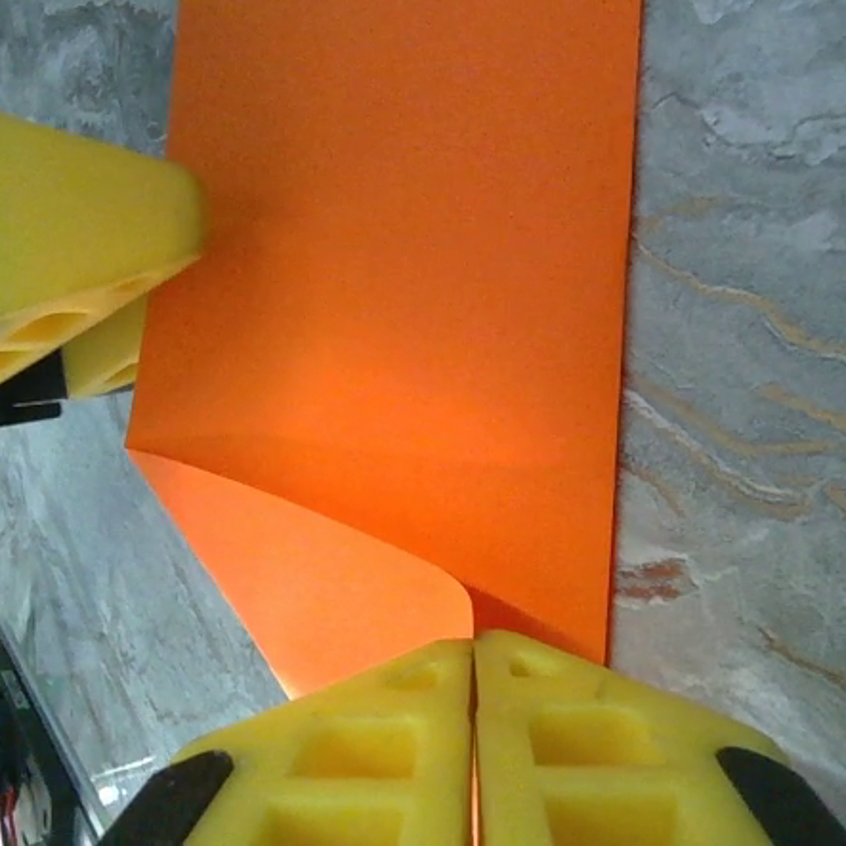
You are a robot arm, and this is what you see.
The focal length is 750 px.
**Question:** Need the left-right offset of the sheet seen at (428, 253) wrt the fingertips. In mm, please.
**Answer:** Left 8 millimetres.

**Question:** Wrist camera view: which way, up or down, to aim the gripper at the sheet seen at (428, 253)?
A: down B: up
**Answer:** B: up

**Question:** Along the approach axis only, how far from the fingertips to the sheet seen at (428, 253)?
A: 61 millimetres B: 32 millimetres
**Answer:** A: 61 millimetres

